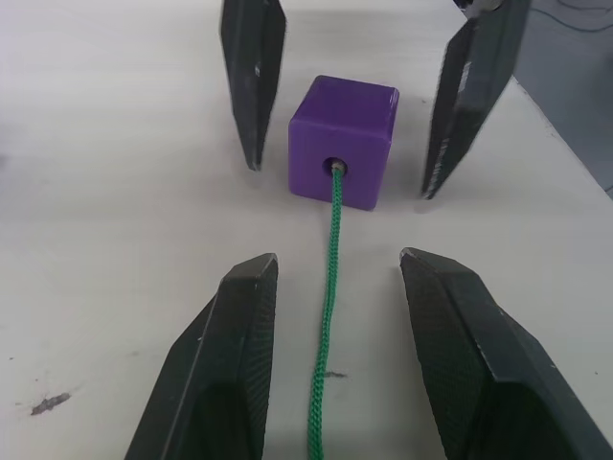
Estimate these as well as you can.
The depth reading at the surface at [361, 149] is 11.1 centimetres.
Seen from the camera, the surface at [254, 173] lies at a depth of 13.6 centimetres.
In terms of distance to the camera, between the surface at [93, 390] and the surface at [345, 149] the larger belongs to the surface at [345, 149].
